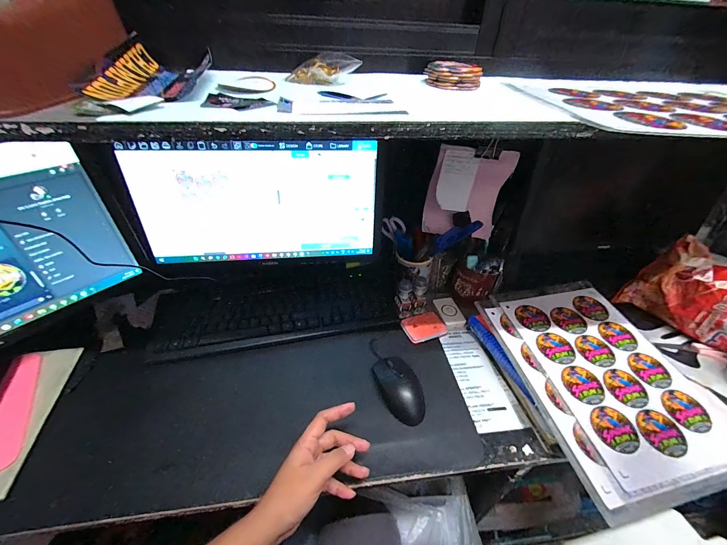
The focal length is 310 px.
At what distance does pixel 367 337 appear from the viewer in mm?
575

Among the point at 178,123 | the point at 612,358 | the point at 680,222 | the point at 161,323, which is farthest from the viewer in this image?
the point at 680,222

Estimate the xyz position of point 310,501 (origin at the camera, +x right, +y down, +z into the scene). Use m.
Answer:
(-0.055, 0.242, 0.323)

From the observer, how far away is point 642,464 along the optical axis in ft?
1.291

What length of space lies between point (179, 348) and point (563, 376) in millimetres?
638

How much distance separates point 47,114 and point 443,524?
79.5cm

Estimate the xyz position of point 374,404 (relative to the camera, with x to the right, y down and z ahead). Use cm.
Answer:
(1.8, 20.7, 48.2)

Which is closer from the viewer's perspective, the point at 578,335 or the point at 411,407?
the point at 411,407

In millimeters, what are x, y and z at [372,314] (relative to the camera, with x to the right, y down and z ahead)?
(17, 83, 606)

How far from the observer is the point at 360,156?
532mm

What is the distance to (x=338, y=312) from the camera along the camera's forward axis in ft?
1.973

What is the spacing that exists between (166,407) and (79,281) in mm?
253

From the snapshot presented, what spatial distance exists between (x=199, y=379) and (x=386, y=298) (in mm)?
371

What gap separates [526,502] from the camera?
0.716m

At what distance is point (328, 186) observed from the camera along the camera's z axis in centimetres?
54.9

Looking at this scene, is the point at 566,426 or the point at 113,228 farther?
the point at 113,228

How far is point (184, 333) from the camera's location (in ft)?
1.810

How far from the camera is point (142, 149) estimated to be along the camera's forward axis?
48.5cm

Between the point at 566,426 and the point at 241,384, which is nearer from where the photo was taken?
the point at 566,426

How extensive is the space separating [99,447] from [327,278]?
0.435m

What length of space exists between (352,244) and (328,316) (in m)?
0.150

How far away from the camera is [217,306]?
1.894ft

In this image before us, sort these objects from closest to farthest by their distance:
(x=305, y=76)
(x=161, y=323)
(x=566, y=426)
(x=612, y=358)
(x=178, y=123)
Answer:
1. (x=178, y=123)
2. (x=305, y=76)
3. (x=566, y=426)
4. (x=612, y=358)
5. (x=161, y=323)
